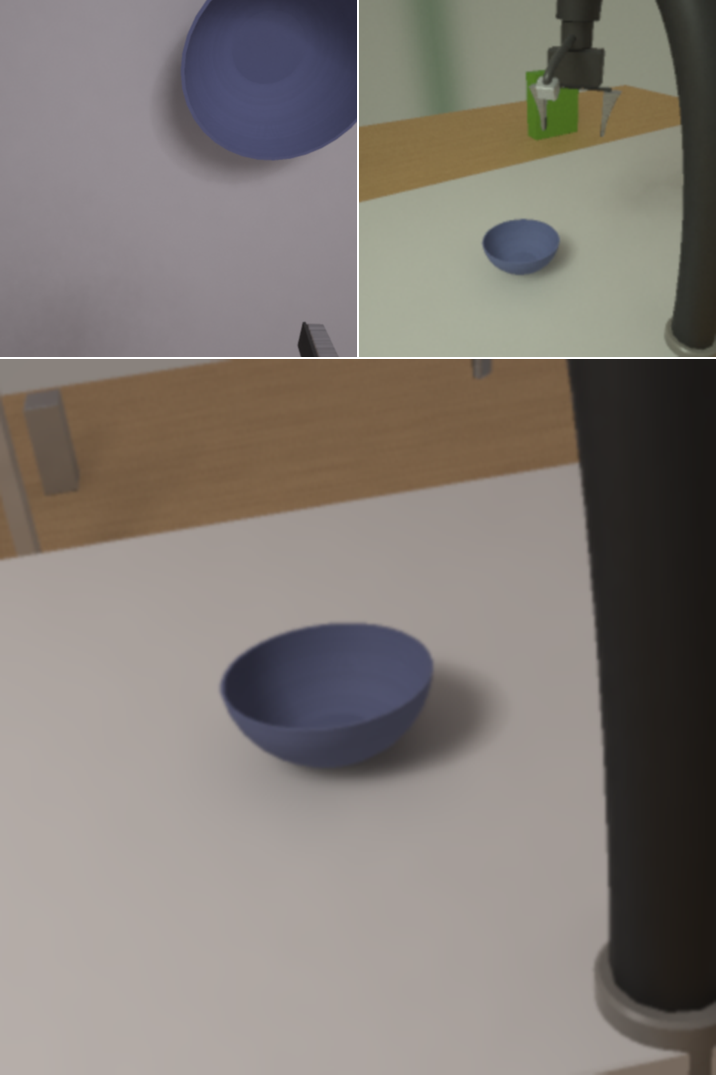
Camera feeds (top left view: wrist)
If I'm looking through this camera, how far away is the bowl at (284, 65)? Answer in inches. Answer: 16.6 in
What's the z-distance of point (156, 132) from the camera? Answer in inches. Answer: 17.9 in
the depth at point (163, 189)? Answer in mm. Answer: 494 mm
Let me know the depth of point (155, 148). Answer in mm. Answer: 466 mm
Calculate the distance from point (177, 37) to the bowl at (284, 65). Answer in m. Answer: 0.106 m
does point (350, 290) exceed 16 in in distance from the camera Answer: yes
